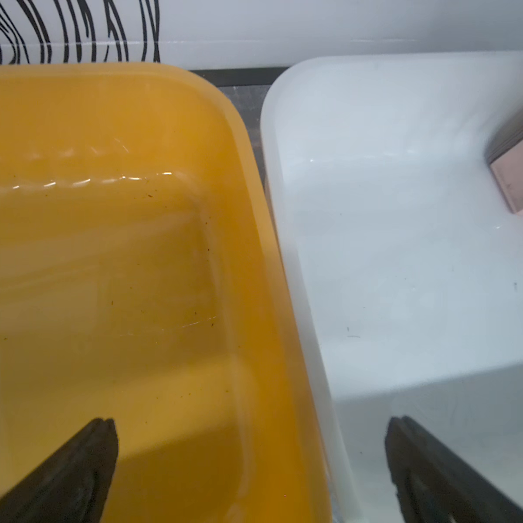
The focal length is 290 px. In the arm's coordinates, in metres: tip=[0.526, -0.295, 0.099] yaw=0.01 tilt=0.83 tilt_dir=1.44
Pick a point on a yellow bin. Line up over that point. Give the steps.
Yellow bin: at (59, 276)
Where the gripper would land: (229, 407)
Error right in the image: about -0.107 m
Error up in the image: about 0.072 m
Image right, in the arm's axes = (cos(yaw), sin(yaw)) = (cos(0.01), sin(0.01)) = (1.000, 0.010)
Image up, in the arm's axes = (-sin(yaw), cos(yaw)) = (-0.010, 1.000)
Move = error right * image right + error up * image up = -0.107 * (1.000, 0.010) + 0.072 * (-0.010, 1.000) = (-0.108, 0.071) m
Target = tip + move = (0.526, -0.295) + (-0.108, 0.071) = (0.418, -0.224) m
Length of the move = sqrt((-0.108)^2 + 0.071^2) = 0.129 m
Lined up before moving (within 0.02 m)? 0.129 >= 0.02, so no
